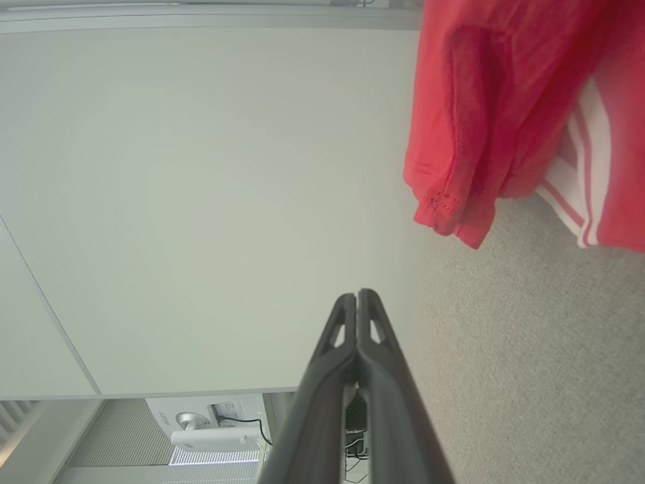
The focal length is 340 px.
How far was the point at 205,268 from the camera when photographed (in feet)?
2.792

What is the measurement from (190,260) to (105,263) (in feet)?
0.650

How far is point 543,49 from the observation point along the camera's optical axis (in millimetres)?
113

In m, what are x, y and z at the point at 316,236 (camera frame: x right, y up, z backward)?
(-0.015, 0.012, -0.819)

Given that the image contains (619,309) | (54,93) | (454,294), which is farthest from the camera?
(54,93)

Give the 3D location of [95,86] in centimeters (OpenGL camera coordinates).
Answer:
(-42.4, 29.0, -68.8)

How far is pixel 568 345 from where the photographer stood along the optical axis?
16.3 cm

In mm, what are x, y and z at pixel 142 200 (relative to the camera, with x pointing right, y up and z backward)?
(-389, 88, -782)

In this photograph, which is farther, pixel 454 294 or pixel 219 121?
pixel 219 121

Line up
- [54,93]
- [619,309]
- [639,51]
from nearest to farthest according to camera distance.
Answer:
[639,51] < [619,309] < [54,93]

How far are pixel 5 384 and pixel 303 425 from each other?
4.540 ft

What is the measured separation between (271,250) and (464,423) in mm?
618

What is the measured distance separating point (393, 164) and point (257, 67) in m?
0.324

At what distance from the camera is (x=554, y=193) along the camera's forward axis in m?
0.158

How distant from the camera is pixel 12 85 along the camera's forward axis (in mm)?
688

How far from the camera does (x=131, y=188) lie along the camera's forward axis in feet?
2.530

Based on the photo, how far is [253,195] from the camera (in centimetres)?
78.0

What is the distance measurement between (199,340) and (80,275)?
12.68 inches

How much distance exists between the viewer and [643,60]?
0.106 metres

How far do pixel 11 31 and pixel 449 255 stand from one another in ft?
2.778

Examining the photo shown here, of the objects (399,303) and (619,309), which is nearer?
(619,309)

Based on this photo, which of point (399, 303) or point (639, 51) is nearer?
point (639, 51)

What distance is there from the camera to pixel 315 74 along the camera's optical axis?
68.3 centimetres
